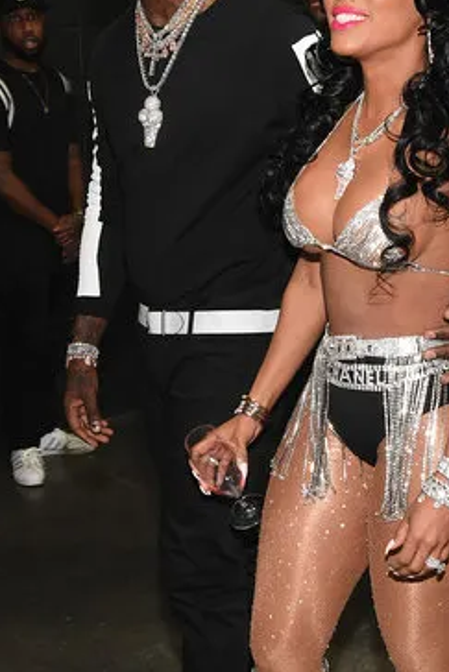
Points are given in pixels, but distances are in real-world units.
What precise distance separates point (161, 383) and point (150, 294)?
19 cm

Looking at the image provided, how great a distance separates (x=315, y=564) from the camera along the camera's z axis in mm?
2168

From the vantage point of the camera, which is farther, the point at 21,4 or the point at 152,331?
the point at 21,4

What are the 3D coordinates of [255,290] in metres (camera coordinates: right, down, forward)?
(0.06, -0.09, 2.52)

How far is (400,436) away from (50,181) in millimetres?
3289

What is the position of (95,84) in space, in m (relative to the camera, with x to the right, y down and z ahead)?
(-0.27, -0.53, 2.64)

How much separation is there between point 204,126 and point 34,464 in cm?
291

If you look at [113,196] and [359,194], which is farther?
[113,196]

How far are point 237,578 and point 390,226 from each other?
90 centimetres

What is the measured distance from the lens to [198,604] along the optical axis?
8.29ft

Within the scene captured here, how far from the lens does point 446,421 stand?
2.08 metres

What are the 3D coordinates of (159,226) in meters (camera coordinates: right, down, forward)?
(-0.13, -0.22, 2.48)

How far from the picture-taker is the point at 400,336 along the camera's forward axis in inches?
82.4

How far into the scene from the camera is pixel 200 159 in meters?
2.45

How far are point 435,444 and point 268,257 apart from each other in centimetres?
62

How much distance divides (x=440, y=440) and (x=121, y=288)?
919 mm

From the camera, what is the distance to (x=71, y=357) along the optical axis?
2.68 metres

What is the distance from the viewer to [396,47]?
205 cm

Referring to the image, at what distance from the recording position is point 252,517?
230cm

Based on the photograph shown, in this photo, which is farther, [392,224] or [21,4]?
[21,4]

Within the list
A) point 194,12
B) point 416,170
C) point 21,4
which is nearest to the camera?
point 416,170

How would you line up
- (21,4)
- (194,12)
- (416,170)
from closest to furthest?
(416,170), (194,12), (21,4)

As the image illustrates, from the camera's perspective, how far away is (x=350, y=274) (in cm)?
211
